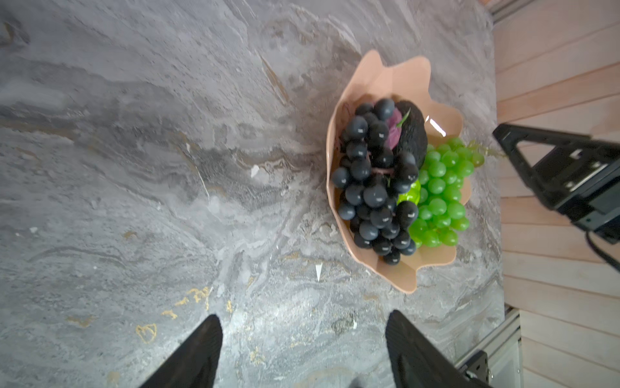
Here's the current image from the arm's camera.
left or right of the jaws: the fruit bowl at (401,81)
Tell me briefly.
The answer is right.
Am I supposed to move up or down in my camera frame to point at the fruit bowl at (401,81)? Tell me briefly.
In the picture, up.
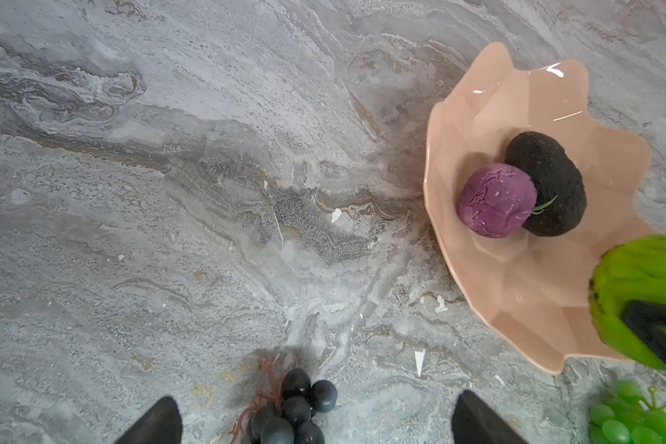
left or right of the jaws: the fruit bowl at (522,277)
Tell me briefly.
The answer is right.
